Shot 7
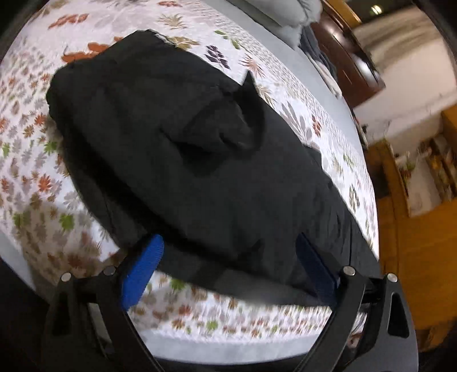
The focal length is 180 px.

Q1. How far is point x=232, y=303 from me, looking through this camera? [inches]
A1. 5.6

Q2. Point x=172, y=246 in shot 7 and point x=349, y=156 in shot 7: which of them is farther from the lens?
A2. point x=349, y=156 in shot 7

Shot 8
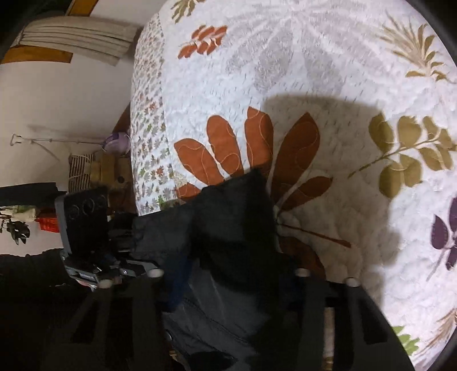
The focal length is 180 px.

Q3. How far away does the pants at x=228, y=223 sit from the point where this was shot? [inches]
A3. 5.1

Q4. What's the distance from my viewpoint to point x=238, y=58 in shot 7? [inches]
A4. 12.9

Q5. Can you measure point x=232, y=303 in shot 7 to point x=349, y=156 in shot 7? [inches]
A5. 29.0

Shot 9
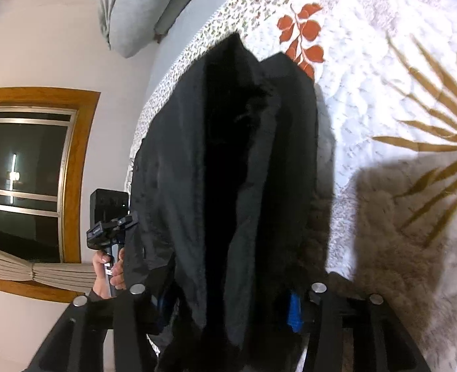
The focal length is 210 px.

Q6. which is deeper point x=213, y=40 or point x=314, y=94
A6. point x=213, y=40

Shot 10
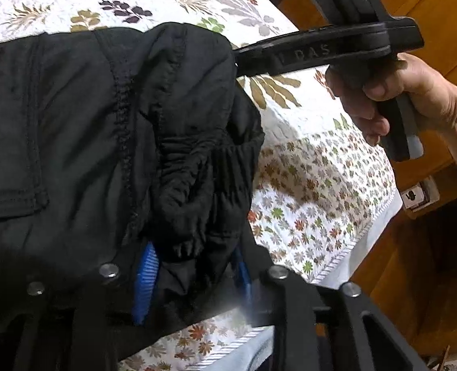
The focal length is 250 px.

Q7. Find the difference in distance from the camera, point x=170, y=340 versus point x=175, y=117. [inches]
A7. 1.0

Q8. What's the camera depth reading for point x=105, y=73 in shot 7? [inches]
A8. 3.5

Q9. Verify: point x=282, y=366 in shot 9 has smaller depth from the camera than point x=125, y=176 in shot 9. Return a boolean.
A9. true

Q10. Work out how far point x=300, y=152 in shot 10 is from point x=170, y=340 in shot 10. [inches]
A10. 9.9

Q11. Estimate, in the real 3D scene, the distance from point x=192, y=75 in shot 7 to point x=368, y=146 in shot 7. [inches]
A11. 104.7

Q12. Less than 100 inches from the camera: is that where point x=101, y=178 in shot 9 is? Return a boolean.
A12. true

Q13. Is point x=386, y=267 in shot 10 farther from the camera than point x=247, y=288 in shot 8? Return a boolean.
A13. true

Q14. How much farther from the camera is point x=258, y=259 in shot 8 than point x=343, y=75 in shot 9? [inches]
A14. 1.5

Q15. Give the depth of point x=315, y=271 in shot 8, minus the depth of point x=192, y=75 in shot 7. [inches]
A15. -1.2

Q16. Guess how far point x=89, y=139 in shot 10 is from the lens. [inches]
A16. 5.5

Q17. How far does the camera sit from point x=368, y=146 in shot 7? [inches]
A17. 72.2

